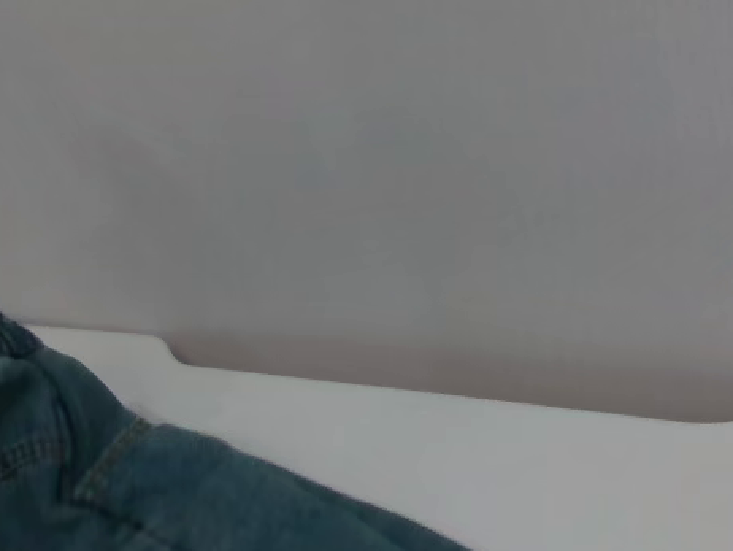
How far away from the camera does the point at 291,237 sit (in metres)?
0.480

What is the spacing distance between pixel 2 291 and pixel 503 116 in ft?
1.364

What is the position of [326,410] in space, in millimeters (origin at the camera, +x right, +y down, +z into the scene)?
(-20, 67, 476)

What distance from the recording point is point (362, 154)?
42.4 cm

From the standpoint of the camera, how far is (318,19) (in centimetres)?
39.4

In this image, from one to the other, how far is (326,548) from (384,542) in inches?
0.91

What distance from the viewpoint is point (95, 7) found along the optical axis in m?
0.457

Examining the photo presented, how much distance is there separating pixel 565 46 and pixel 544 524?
0.177 meters

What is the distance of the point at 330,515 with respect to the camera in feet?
1.269

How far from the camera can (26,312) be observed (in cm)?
65.8

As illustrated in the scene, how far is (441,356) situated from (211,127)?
15.7cm

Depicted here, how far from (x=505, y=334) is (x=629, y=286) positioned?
2.78 inches

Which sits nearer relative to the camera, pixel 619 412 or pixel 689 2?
pixel 689 2

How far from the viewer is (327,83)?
1.347ft

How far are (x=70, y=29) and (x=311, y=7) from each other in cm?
14.6

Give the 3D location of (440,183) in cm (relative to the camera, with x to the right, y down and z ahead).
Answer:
(3.2, -4.0, 41.0)

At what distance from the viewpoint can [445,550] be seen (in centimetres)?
36.0

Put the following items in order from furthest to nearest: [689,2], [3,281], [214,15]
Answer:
[3,281], [214,15], [689,2]

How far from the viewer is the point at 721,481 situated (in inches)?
13.88

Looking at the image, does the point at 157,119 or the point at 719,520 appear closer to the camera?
the point at 719,520

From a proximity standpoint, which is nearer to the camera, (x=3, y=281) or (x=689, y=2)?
(x=689, y=2)

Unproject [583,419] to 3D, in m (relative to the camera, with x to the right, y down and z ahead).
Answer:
(0.092, 0.062, 0.408)

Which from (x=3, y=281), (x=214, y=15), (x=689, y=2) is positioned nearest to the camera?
(x=689, y=2)
